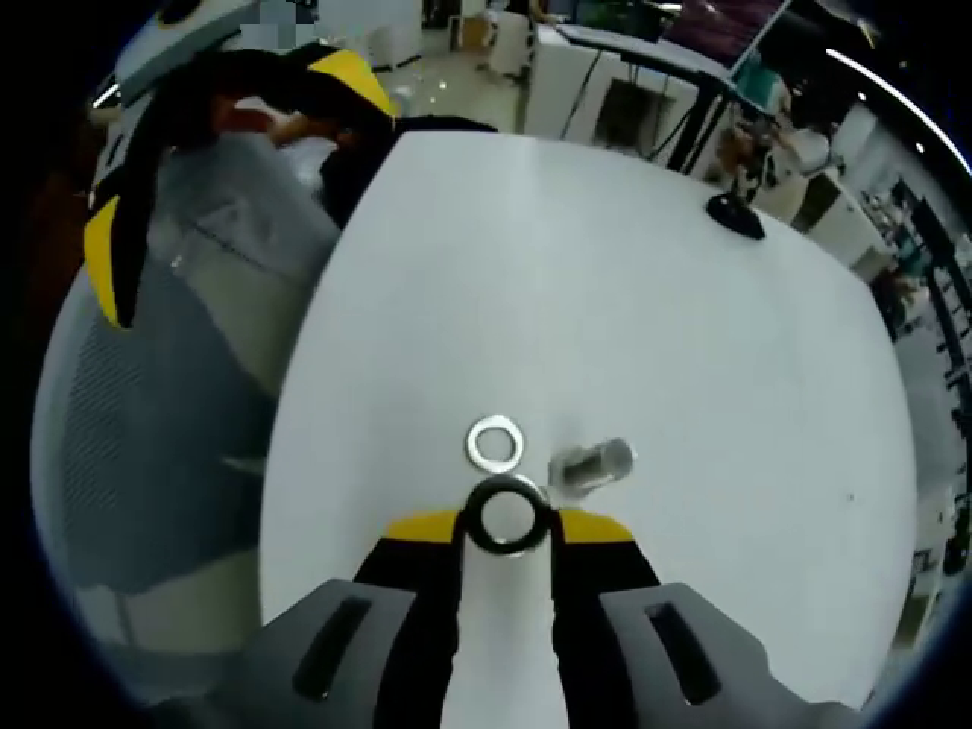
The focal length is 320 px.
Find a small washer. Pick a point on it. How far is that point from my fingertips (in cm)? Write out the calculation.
Where the fingertips would meet: at (506, 517), depth ≈ 12.5 cm
Small washer: at (497, 421), depth ≈ 19.9 cm
Forward = object depth - fingertip depth = 19.9 - 12.5 = 7.4 cm
Right of the fingertips ≈ -0.4 cm
Down from the fingertips ≈ -3.0 cm
Total distance = √(forward² + right² + down²) = √(7.4² + (-0.4)² + (-3.0)²) = 8.0 cm
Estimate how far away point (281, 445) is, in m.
0.179
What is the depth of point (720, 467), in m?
0.194
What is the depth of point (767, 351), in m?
0.243
